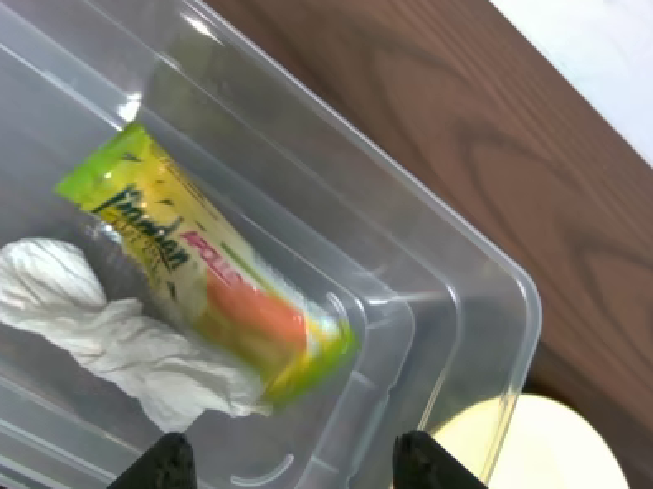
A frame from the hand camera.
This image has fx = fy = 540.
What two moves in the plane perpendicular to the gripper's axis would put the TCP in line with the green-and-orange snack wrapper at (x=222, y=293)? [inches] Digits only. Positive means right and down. -1.1, 1.4
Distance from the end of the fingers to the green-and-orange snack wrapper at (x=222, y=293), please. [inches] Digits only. 5.2
